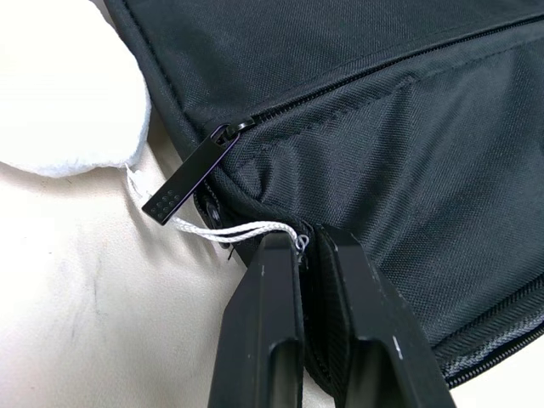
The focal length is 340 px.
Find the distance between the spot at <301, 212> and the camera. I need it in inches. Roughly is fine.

4

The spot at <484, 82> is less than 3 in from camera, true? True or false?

false

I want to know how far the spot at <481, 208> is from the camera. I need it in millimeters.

114

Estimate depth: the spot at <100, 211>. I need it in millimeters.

111

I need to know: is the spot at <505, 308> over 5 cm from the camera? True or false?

true

